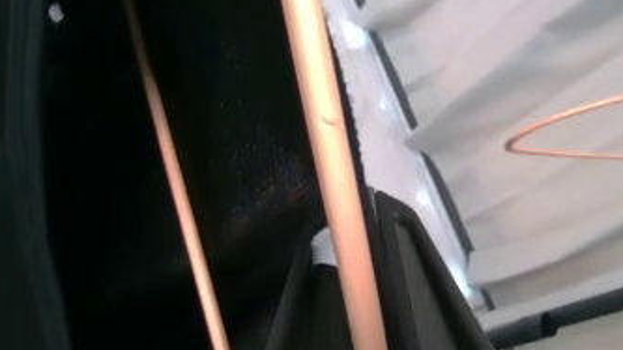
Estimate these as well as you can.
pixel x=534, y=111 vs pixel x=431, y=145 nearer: Pixel x=534, y=111
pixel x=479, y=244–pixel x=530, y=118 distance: 0.36 m
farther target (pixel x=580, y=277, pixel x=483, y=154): Pixel x=483, y=154
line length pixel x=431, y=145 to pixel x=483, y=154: 0.15 m
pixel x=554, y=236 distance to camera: 1.41 m
